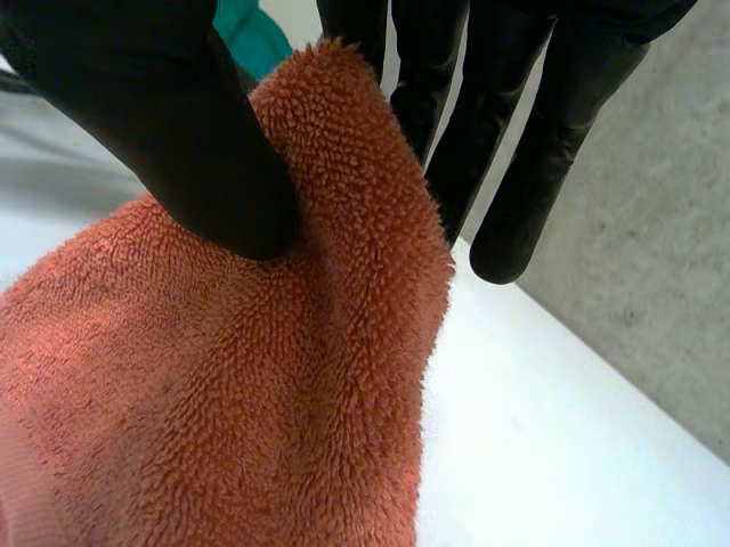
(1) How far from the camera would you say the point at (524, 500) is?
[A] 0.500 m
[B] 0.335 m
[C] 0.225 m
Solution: [B] 0.335 m
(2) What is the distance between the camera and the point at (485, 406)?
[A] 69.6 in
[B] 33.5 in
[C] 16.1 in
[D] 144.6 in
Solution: [C] 16.1 in
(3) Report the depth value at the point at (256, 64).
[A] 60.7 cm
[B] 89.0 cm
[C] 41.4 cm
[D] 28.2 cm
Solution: [A] 60.7 cm
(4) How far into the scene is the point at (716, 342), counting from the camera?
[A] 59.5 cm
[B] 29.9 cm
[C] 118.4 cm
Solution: [A] 59.5 cm
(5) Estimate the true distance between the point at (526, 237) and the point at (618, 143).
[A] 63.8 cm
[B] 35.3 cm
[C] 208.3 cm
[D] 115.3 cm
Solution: [A] 63.8 cm
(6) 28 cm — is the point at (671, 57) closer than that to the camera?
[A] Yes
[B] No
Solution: [B] No
